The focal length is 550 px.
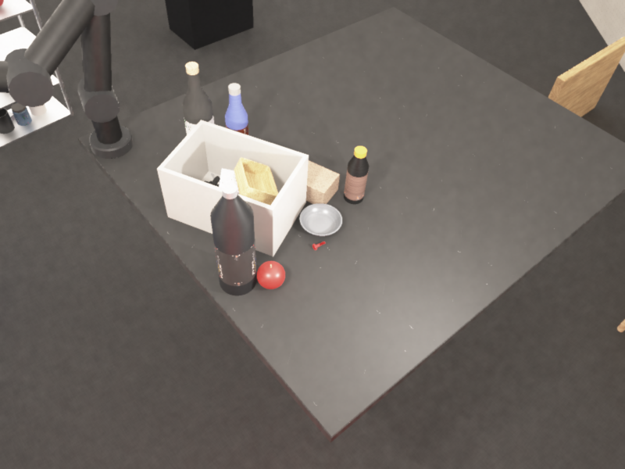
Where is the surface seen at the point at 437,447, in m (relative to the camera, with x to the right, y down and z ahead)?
(0.457, 0.776, 2.019)

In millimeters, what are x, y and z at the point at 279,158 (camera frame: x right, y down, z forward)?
(-83, -191, 1385)

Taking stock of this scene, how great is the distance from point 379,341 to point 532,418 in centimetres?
121.1

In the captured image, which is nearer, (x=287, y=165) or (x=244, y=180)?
(x=244, y=180)

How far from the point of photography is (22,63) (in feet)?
3.853

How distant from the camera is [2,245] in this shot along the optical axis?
2501mm

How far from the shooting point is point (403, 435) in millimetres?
2040

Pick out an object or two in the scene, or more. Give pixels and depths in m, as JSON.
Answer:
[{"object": "tray", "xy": [255, 180], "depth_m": 1.386}, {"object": "bottle", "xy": [234, 241], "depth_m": 1.131}, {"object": "bowl", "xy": [320, 220], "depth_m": 1.440}]

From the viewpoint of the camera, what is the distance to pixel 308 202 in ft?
4.867

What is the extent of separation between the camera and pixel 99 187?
2761mm

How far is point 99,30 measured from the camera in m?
1.298

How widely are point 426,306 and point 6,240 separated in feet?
6.798

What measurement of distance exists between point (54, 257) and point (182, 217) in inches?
53.60

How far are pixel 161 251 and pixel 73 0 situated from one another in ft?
4.753

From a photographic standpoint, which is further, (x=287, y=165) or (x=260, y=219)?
(x=287, y=165)

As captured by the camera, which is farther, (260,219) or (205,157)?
(205,157)

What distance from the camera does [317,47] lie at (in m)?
1.964

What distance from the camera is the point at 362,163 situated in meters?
1.387
